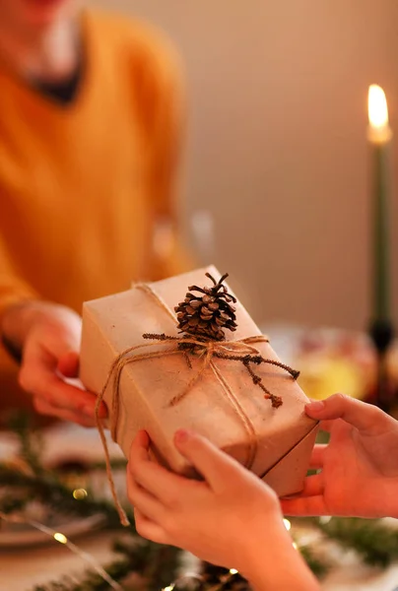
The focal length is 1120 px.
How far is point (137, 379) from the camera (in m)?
0.743
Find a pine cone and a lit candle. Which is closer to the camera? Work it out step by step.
Pine cone: pixel (207, 311), depth ≈ 75.0 cm
Lit candle: pixel (379, 201), depth ≈ 110.8 cm
Depths: 75.0 < 110.8
Closer: pine cone
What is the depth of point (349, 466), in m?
0.778
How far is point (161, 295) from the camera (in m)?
0.807
